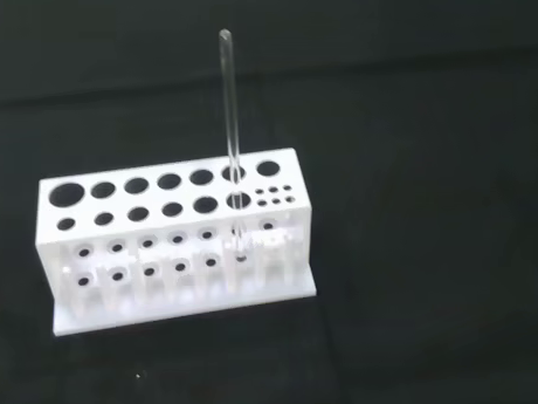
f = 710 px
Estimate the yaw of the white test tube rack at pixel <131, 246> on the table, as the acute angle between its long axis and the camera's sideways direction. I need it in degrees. 10 degrees
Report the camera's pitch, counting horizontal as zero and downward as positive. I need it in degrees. 49 degrees
